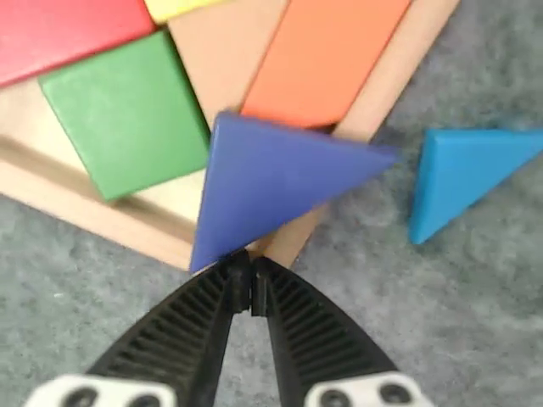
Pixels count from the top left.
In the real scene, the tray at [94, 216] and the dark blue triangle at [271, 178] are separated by 2.2 in, point to point.
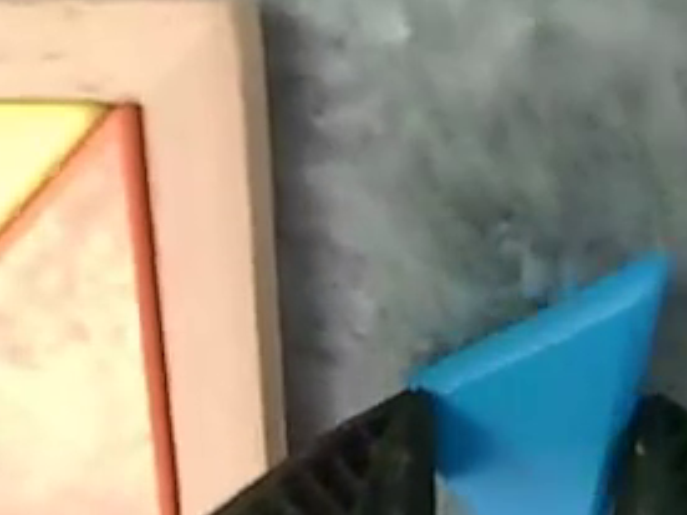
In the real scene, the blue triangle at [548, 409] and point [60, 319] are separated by 2.0 in, point to point.
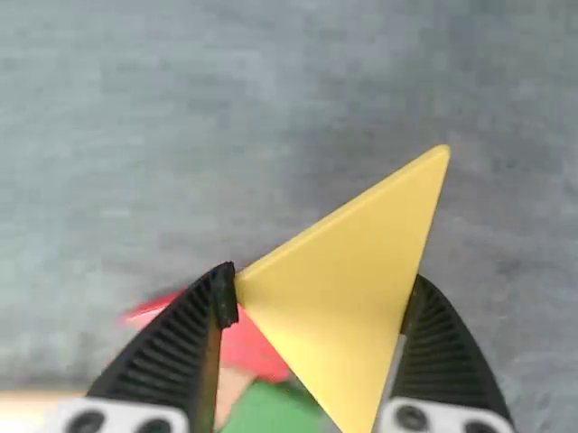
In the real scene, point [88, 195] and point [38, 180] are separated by 0.8 in, point to point.
